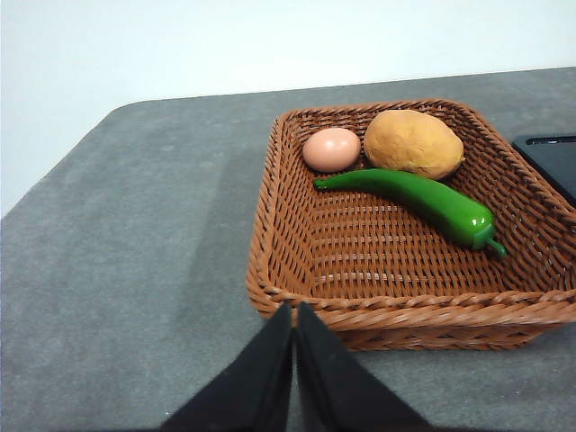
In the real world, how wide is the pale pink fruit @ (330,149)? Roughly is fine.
Just about 0.06 metres.
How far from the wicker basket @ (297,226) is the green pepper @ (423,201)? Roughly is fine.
0.10 metres or so.
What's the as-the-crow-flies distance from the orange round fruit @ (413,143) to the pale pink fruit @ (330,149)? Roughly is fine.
Approximately 0.08 metres.
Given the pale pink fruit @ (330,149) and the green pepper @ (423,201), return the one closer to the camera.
That's the green pepper.
